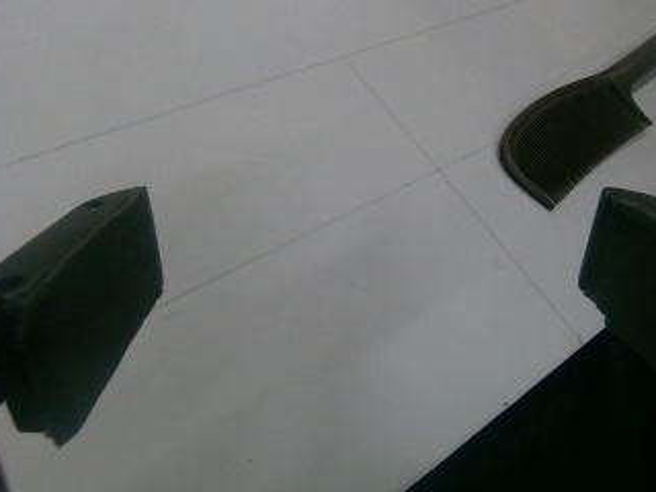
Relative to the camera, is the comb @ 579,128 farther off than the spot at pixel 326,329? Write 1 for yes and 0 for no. 1
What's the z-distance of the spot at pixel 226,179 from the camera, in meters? roughly 0.211 m
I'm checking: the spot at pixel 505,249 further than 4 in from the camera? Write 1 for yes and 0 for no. 1
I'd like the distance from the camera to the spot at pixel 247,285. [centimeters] roughly 18.7 cm
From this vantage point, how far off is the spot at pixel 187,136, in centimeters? roughly 21.9 cm
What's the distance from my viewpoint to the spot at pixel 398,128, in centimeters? roughly 24.2 cm
